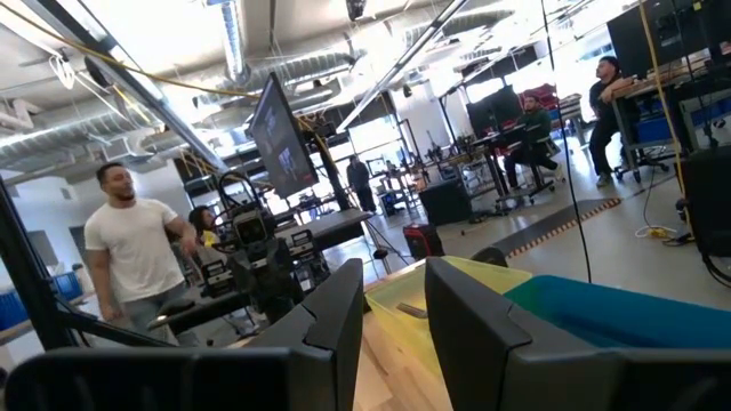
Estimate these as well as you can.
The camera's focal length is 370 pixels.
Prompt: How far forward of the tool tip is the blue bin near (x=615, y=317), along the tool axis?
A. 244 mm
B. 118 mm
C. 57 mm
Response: A.

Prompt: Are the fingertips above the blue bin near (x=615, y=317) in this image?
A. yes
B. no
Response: A.

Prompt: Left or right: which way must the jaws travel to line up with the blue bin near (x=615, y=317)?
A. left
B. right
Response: B.

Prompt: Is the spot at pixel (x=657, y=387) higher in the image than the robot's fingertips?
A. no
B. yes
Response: A.

